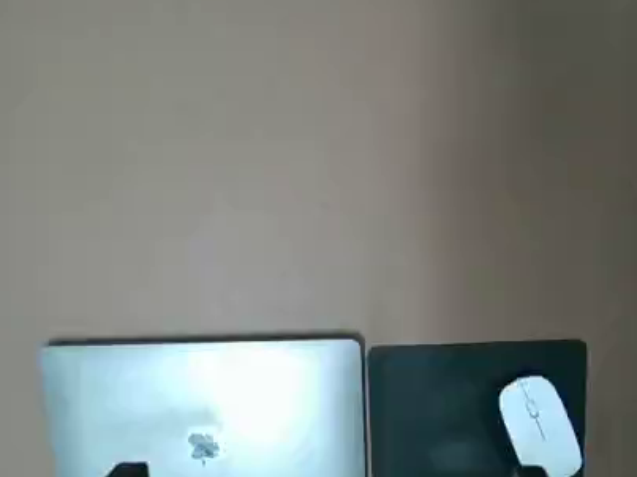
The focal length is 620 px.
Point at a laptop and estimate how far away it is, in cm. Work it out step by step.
Location: (247, 430)
Endpoints: (52, 444), (363, 440)
Apparent size = sqrt((363 - 52)**2 + (444 - 440)**2) = 311 px
True size ~ 30.4 cm
Distance = focal length * true size / apparent size = 620 * 30.4 / 311 = 60.6 cm
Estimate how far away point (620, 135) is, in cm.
55.1
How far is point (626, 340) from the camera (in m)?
0.583
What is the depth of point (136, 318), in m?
0.580
